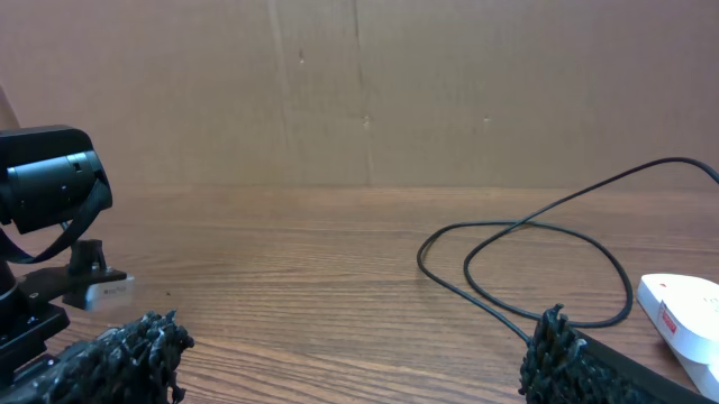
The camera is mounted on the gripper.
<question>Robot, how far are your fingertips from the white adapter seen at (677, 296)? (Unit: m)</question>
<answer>0.33</answer>
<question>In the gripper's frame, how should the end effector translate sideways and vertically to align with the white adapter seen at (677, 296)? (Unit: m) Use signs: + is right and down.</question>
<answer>[0.26, 0.12]</answer>
